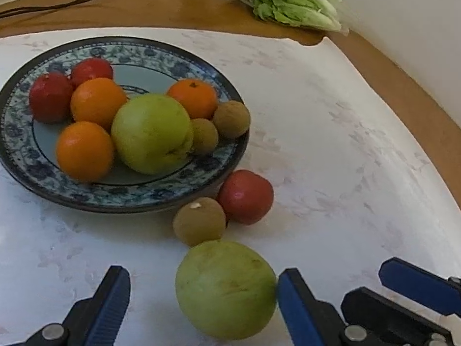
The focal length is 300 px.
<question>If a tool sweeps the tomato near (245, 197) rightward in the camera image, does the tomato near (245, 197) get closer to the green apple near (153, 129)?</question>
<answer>no</answer>
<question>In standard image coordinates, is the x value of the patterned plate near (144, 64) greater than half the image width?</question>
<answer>no</answer>
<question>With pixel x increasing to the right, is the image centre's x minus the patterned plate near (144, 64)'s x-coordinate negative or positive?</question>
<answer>positive</answer>
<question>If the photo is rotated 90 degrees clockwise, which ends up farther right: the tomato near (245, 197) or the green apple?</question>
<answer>the green apple</answer>
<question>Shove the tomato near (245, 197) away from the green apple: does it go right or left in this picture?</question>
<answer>right</answer>
